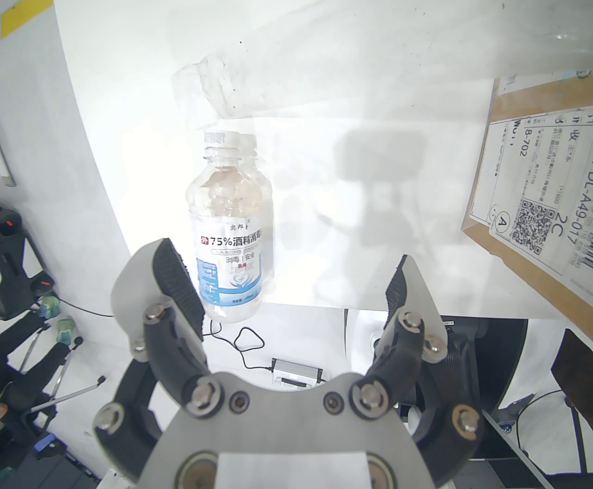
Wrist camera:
<question>Which sits closer to the camera, the spot at x=65, y=222 or the spot at x=476, y=456, in this frame?</question>
<answer>The spot at x=476, y=456.</answer>
<question>Is the spot at x=331, y=47 more than 100 mm from where the picture was taken? (Y/N)</question>
<answer>Y.</answer>
<question>How far would I have to move to get from the spot at x=526, y=180 to the spot at x=65, y=222 in a straight line? Roughly is fine.</question>
<answer>About 1696 mm.</answer>
